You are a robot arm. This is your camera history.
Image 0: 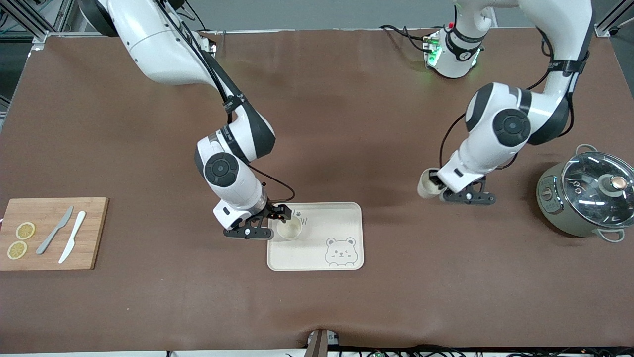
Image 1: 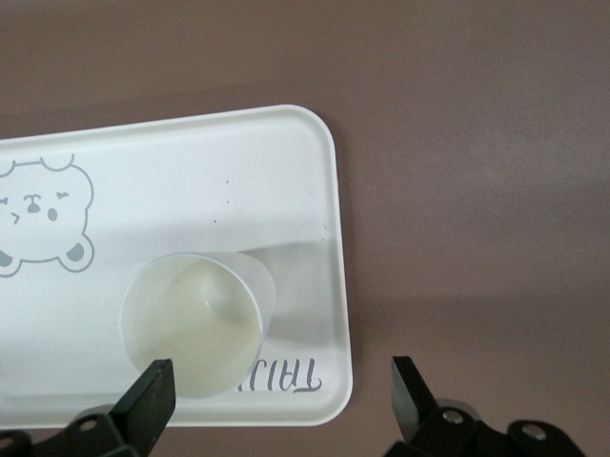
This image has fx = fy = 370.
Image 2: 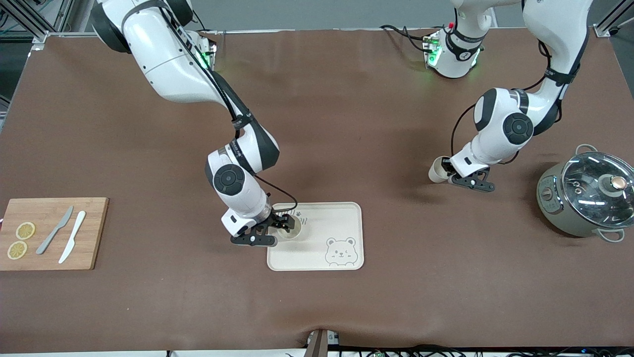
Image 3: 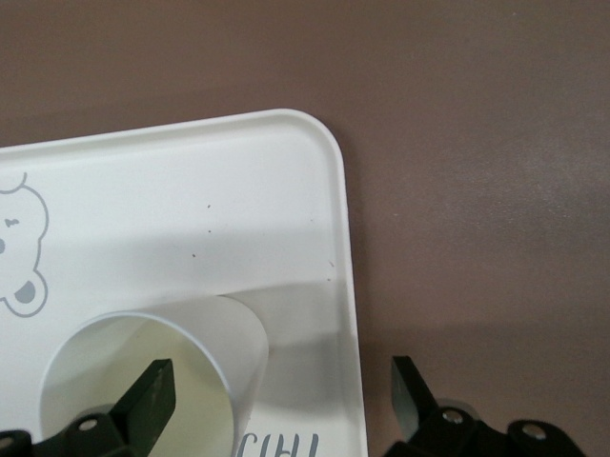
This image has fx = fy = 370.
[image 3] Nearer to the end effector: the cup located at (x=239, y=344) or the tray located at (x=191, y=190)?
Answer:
the cup
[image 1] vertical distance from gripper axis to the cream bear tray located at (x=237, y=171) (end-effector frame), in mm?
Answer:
up 89 mm
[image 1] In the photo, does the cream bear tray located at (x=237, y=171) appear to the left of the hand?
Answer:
yep
